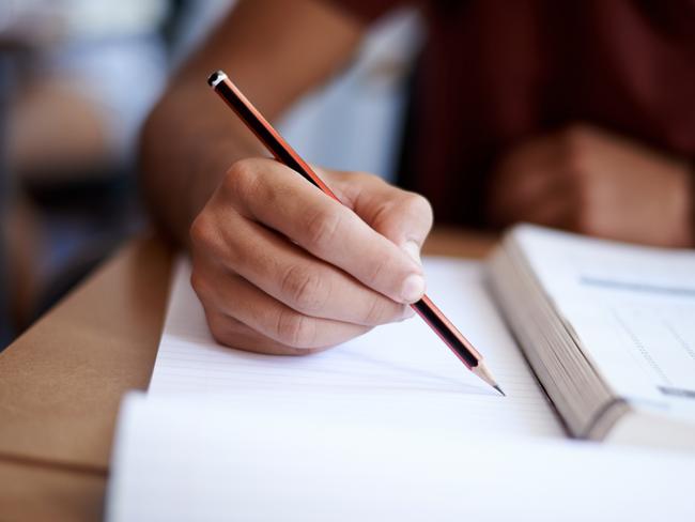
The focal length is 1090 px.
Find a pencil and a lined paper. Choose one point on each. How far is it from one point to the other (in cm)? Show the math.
Pencil: pixel (310, 177), depth ≈ 43.8 cm
Lined paper: pixel (368, 367), depth ≈ 44.2 cm
Offset across the image ≈ 8.0 cm
Depth offset = 44.2 - 43.8 = 0.4 cm
Total distance = sqrt(offset across the image^2 + depth offset^2) = sqrt(8.0^2 + 0.4^2) = 8.0 cm
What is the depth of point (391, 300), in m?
0.42
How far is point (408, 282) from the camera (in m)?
0.41
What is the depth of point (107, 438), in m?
0.40
